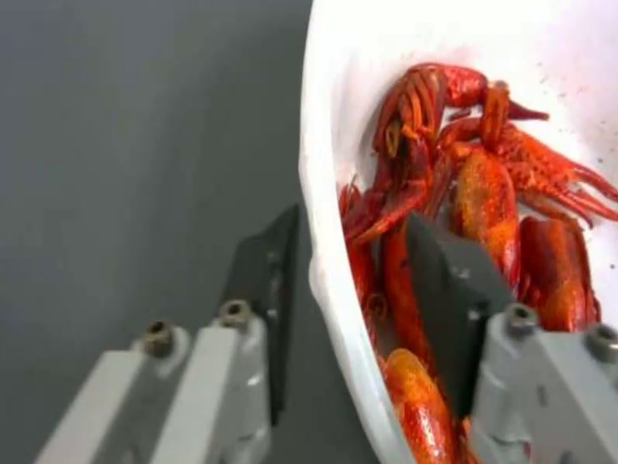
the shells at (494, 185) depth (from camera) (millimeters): 154
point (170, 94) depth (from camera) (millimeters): 203
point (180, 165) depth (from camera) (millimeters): 189
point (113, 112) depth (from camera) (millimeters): 192
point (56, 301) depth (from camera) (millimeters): 155
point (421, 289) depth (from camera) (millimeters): 116
